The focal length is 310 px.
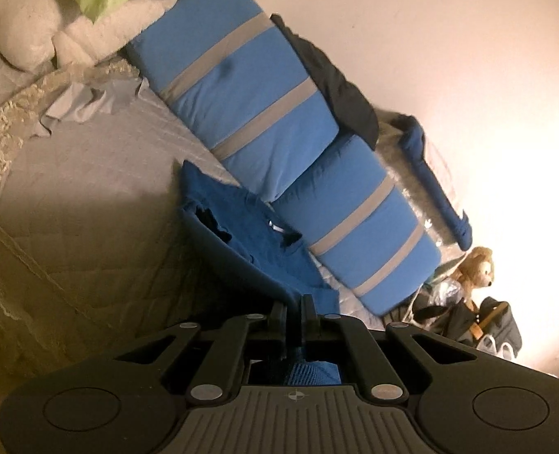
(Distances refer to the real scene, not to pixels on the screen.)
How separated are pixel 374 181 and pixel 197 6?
632mm

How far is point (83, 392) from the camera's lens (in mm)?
51

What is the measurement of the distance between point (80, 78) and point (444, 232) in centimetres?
114.1

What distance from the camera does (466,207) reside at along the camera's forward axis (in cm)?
113.5

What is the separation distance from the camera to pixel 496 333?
102.0 centimetres

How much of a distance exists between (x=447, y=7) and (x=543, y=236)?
1274 mm

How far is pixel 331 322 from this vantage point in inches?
3.90

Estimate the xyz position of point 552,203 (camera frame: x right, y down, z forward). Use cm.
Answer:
(140.3, -13.1, 107.5)

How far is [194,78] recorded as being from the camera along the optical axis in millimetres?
580

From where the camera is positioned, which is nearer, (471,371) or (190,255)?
(471,371)

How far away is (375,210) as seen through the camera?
0.805 meters

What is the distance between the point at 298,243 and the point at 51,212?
21.62 inches

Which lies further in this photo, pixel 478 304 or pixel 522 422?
pixel 478 304

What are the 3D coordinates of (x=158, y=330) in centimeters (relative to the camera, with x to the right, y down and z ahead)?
(-14.4, 12.0, 32.1)

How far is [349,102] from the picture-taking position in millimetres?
768

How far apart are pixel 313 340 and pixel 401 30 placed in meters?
1.085

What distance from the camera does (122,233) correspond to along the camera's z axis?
352 mm

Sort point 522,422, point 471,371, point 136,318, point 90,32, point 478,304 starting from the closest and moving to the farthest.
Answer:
point 522,422 < point 471,371 < point 136,318 < point 90,32 < point 478,304

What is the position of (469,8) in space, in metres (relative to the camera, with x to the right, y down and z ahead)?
(0.680, -0.812, 0.718)

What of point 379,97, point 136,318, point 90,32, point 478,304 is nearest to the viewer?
point 136,318

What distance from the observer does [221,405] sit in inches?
2.14

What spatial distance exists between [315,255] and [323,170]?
240 mm

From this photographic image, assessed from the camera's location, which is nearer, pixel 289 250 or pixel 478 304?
pixel 289 250
